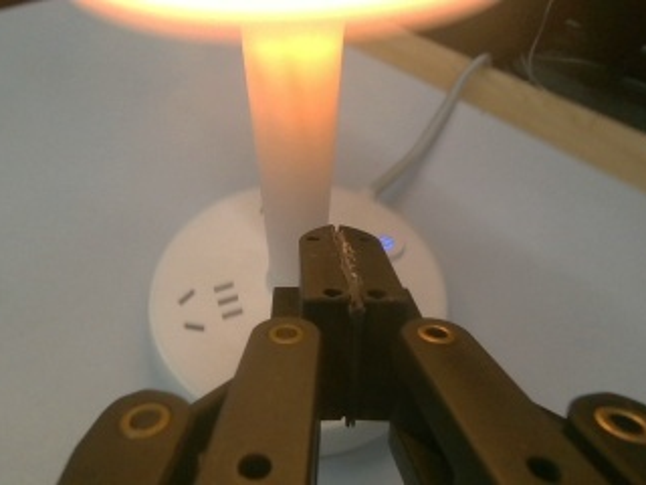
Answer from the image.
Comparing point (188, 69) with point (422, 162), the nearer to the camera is point (422, 162).
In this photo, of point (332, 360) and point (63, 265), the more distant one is point (63, 265).
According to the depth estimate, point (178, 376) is 14cm from the camera.
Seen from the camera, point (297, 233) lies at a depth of 13cm.
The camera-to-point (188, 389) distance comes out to 14cm.
